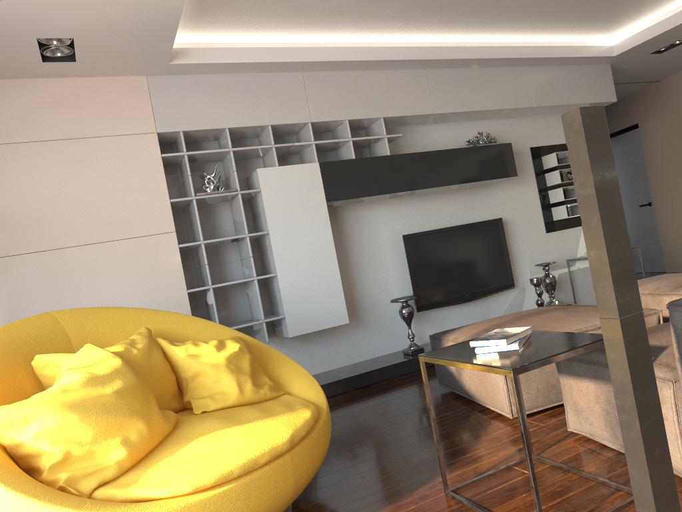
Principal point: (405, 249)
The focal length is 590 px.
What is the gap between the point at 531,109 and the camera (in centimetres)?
575

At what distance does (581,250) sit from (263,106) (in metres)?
3.66

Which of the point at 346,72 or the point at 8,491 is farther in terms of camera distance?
the point at 346,72

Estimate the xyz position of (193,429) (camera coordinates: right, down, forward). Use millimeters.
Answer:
(-811, 686, 2241)

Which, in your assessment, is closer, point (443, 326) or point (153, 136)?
point (153, 136)

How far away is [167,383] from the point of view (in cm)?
253

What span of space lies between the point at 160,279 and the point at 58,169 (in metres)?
0.94

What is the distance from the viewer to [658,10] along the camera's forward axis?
17.5 feet

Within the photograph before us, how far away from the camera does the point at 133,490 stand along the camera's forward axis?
1.83m

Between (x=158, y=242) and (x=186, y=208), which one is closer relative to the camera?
(x=158, y=242)

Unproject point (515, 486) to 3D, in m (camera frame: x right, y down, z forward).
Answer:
(0.42, 0.91, 2.27)

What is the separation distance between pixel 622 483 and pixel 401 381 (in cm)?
247

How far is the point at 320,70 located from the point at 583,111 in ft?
11.3

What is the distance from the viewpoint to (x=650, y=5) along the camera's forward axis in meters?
5.17

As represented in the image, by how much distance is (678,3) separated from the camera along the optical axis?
5.24 metres

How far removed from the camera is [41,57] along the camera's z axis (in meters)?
3.54

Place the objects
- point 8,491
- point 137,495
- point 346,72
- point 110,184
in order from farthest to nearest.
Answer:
1. point 346,72
2. point 110,184
3. point 137,495
4. point 8,491

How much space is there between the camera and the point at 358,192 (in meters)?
4.72

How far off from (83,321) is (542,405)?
2265 millimetres

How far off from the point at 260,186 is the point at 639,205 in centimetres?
598

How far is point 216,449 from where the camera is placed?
2.09 m

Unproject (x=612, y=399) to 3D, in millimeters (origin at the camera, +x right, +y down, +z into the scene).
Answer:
(806, 582, 2285)

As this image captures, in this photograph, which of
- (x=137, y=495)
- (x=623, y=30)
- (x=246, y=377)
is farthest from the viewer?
(x=623, y=30)
